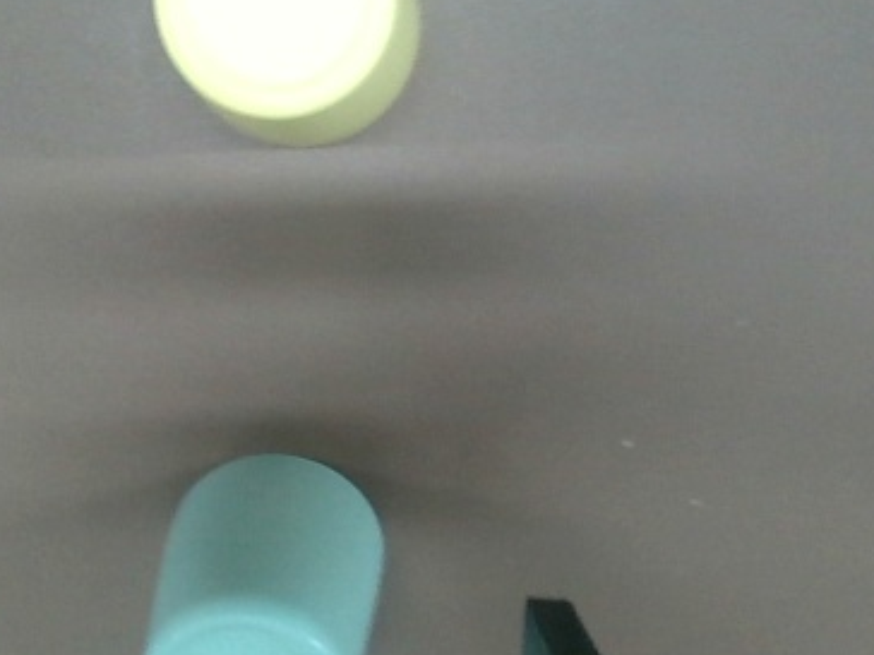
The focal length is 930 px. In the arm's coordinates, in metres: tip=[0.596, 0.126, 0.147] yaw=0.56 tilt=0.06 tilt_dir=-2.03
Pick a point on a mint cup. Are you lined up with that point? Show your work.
Mint cup: pixel (274, 548)
Spot straight below the gripper: (309, 391)
Gap right in the picture ≈ -0.007 m
Gap up in the picture ≈ -0.032 m
Picture right, in the arm's axes = (cos(yaw), sin(yaw)) = (cos(0.56), sin(0.56)) = (0.847, 0.531)
Picture up, in the arm's axes = (-sin(yaw), cos(yaw)) = (-0.531, 0.847)
Move = gap right × picture right + gap up × picture up = -0.007 × (0.847, 0.531) + (-0.032) × (-0.531, 0.847) = (0.011, -0.031) m
New position = tip + move = (0.596, 0.126) + (0.011, -0.031) = (0.607, 0.095) m
Distance to move = √(0.011² + (-0.031)²) = 0.033 m
Lined up (within 0.02 m)? 0.033 ≥ 0.02, so no
